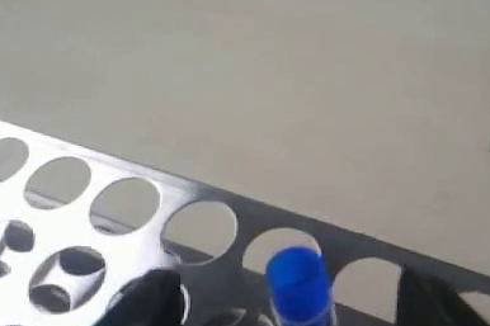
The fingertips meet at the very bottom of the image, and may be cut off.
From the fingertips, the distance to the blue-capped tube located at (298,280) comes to 0.6 cm.
